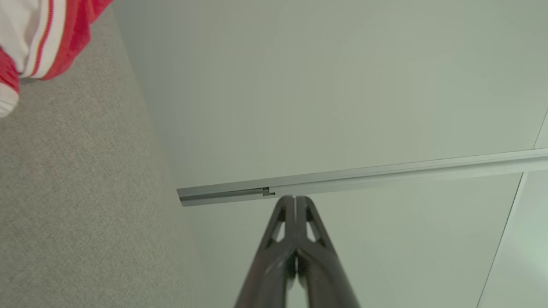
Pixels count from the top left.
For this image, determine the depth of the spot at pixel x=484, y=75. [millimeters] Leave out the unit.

647

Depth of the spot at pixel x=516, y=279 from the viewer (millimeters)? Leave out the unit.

996

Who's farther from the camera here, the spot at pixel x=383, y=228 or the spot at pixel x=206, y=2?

spot at pixel x=383, y=228

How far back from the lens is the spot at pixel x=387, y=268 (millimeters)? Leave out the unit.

918

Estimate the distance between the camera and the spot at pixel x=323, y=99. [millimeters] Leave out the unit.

668

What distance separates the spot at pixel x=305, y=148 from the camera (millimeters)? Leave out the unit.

721

